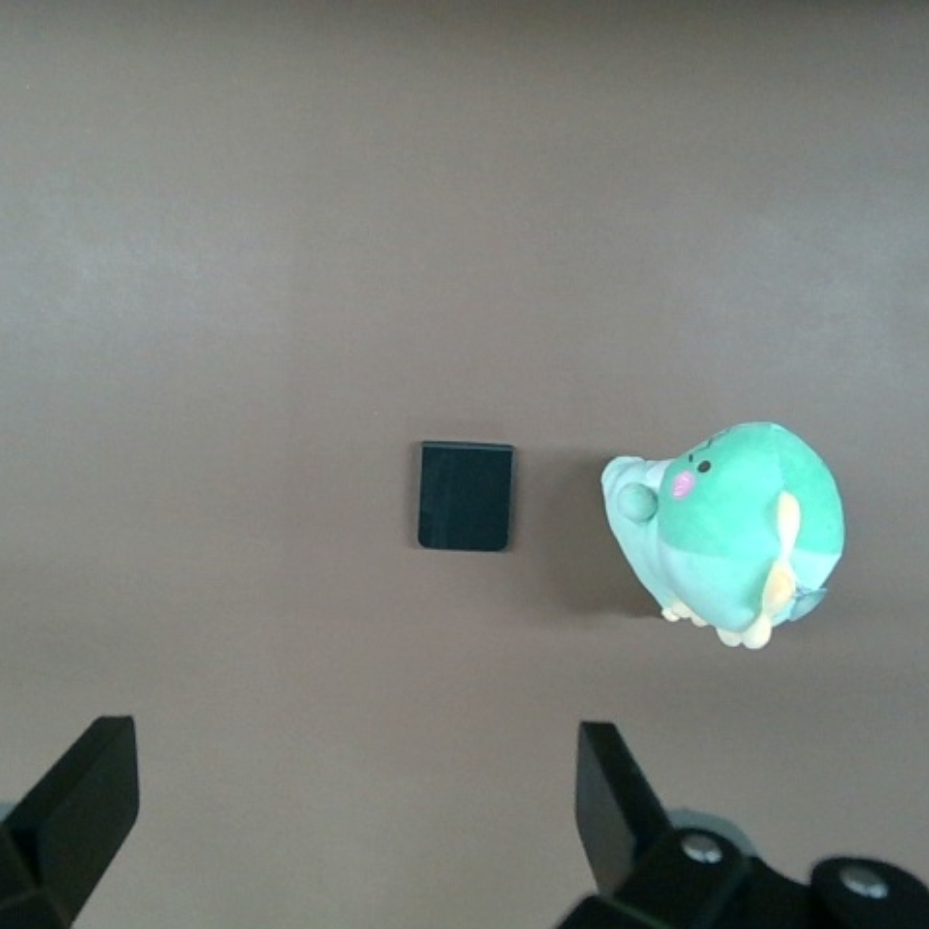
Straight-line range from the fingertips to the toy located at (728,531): three hundred nineteen millimetres.
